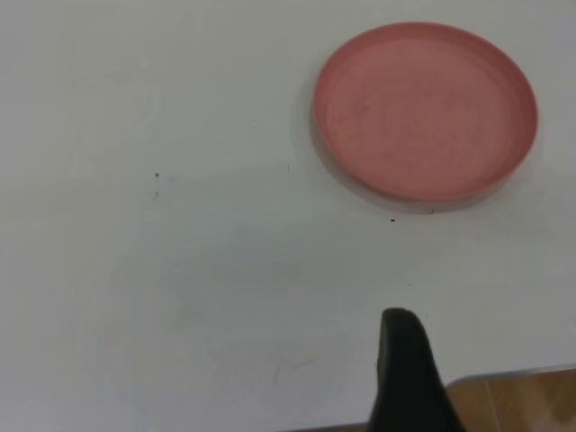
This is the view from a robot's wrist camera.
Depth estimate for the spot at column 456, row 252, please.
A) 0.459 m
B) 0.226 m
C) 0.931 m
A
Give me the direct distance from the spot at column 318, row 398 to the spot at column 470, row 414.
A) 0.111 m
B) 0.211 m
A
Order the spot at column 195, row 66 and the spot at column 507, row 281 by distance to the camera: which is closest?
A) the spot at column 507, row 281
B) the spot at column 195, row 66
A
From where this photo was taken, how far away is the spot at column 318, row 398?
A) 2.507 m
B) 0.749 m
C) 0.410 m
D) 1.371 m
C
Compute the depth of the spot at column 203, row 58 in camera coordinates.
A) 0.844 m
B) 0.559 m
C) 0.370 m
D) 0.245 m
B
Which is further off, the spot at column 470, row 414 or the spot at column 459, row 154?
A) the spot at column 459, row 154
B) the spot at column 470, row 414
A
